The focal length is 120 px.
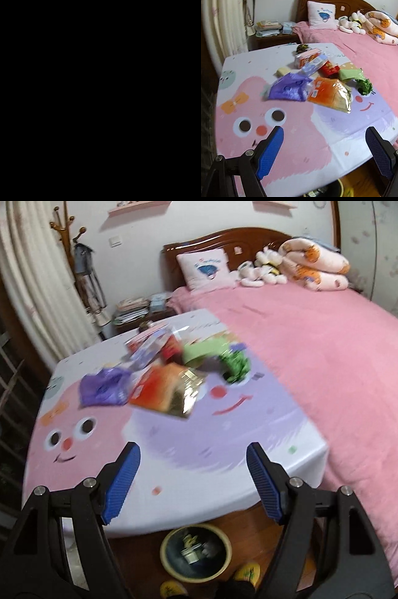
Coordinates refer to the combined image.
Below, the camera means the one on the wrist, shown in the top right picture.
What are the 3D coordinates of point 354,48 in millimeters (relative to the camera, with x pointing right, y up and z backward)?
(549, 521, -1061)

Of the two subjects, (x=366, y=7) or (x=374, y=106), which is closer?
(x=374, y=106)

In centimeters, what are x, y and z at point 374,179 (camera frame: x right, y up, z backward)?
(62.3, -74.0, -73.7)

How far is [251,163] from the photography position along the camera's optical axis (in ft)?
0.240

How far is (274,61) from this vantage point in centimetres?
54.0

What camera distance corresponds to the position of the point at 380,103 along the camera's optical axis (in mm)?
429

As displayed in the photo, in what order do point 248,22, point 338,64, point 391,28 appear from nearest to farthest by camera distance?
point 338,64, point 248,22, point 391,28

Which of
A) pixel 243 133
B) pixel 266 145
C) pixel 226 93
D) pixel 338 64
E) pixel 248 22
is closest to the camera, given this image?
pixel 266 145

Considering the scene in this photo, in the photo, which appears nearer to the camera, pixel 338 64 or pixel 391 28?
pixel 338 64

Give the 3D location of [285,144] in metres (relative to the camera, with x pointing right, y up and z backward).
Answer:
(-0.041, -0.122, -0.311)

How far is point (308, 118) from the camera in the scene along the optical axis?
0.363 metres

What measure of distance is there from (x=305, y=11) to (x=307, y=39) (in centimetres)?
54.3

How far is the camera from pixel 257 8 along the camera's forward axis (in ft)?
3.667

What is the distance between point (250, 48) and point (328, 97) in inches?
55.16

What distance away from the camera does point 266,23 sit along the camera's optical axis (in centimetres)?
116.3

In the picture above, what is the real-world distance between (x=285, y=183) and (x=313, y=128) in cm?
17.6

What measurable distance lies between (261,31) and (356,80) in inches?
46.06

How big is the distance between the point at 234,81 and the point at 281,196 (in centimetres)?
43.9

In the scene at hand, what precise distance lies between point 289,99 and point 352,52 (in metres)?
0.904

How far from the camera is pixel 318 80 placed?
1.511 feet

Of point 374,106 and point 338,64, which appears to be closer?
point 374,106

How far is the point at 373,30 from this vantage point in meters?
1.411

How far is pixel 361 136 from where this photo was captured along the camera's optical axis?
1.071 feet
